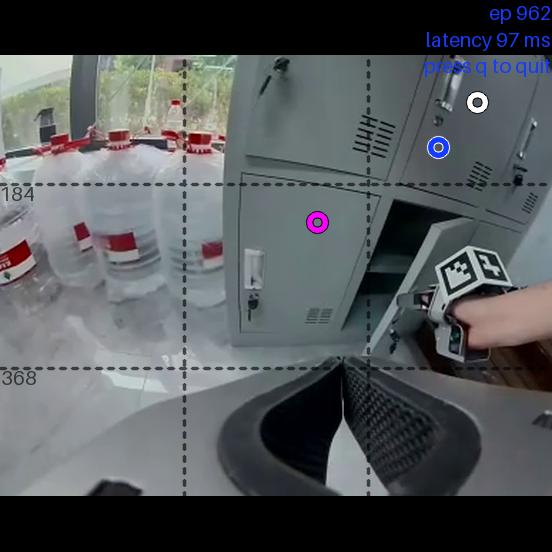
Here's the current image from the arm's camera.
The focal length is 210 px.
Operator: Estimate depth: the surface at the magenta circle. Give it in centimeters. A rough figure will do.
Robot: approx. 39 centimetres
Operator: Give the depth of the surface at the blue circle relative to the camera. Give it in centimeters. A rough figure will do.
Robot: approx. 28 centimetres
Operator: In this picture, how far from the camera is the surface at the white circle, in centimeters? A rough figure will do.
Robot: approx. 21 centimetres
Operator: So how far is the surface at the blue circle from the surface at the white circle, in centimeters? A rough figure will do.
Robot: approx. 13 centimetres
